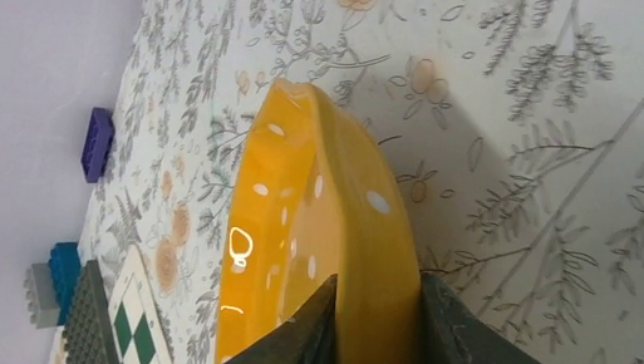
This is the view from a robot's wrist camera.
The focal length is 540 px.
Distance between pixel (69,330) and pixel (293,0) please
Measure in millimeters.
464 millimeters.
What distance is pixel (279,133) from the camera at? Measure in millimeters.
223 millimeters.
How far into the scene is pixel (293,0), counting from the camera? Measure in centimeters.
27.6 centimeters.
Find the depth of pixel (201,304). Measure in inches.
13.8 inches.
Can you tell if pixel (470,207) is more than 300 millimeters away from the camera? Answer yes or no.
No.
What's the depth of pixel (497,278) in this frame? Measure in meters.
0.168 meters.
